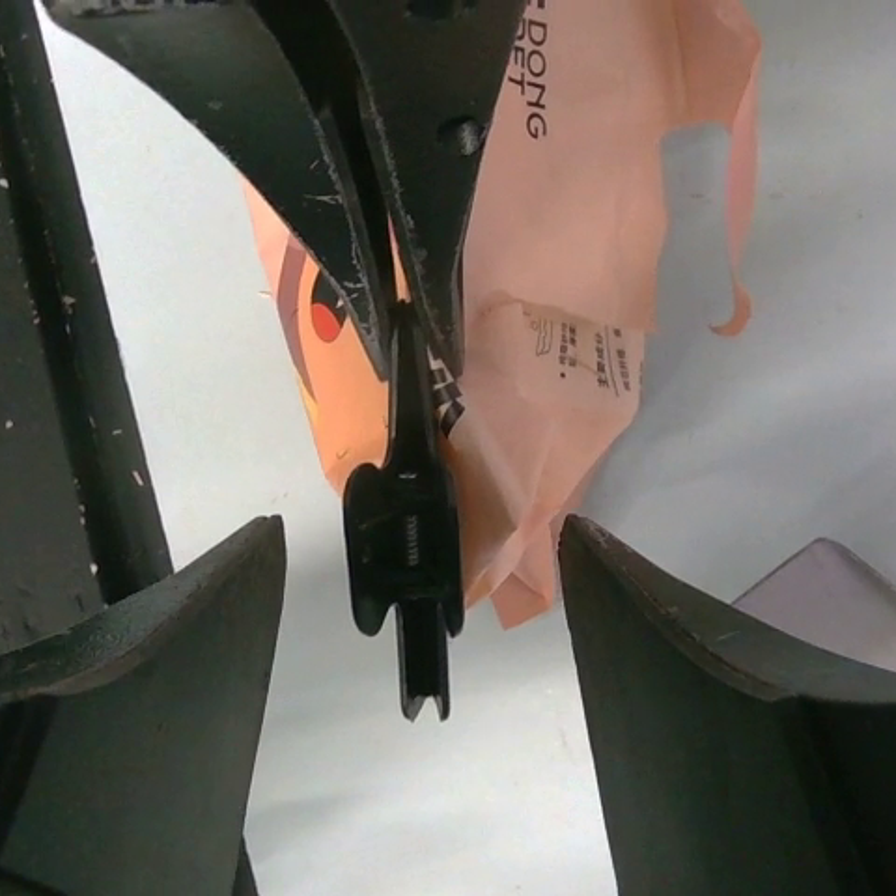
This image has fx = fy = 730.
For the fingertips to be even with the salmon-pink bag @ (x=596, y=260), the arm must advance 110 millimetres.
To reach the salmon-pink bag @ (x=596, y=260), the hand has to go right.
The lateral move that lines the hand up with the black clip @ (x=404, y=560) is 4 millimetres left.
